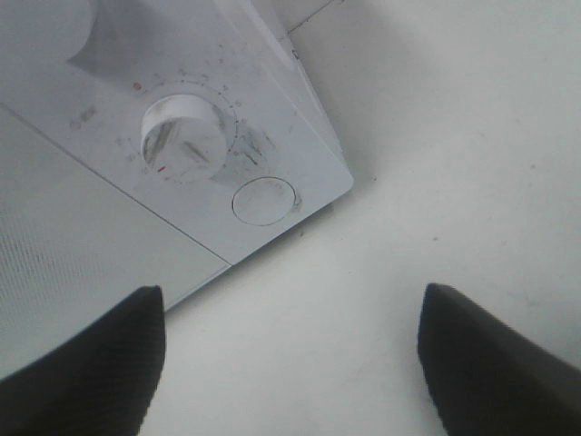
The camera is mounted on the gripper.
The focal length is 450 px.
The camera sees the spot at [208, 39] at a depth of 7 in.
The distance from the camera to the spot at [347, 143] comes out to 12 in.
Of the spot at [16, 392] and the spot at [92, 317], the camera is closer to the spot at [16, 392].
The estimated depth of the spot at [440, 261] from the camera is 9 in.
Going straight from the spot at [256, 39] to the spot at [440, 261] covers 6 in.
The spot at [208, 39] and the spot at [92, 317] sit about 8 in from each other.
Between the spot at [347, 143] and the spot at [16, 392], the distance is 10 in.
